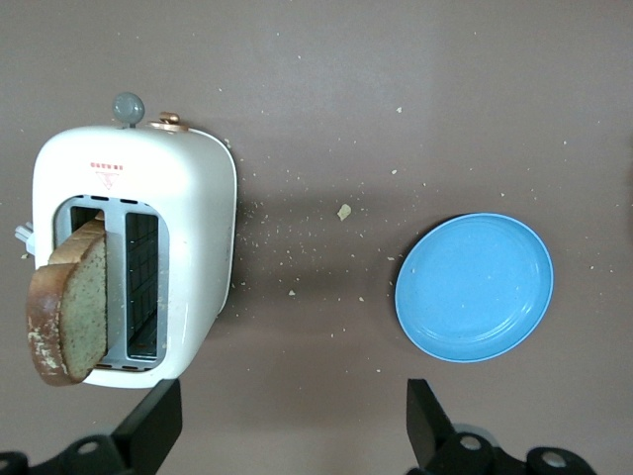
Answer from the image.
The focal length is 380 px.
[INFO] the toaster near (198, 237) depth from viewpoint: 30.8cm
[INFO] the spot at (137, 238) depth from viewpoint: 32.0cm
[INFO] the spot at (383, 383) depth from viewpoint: 52.9cm
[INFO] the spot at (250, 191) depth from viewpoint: 45.1cm
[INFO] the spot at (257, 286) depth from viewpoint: 48.3cm
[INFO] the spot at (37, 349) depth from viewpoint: 24.6cm
